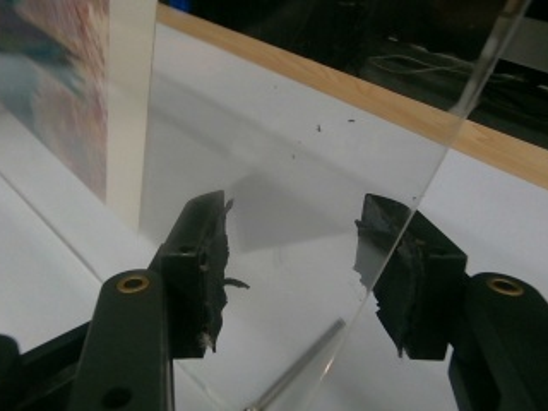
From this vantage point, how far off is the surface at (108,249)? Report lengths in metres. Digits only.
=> 0.207
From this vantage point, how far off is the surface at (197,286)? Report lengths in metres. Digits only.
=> 0.073
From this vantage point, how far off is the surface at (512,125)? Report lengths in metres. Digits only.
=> 1.618
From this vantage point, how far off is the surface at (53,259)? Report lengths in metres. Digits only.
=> 0.199
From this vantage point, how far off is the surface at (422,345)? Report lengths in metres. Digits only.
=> 0.082
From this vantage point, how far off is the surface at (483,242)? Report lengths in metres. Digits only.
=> 0.235
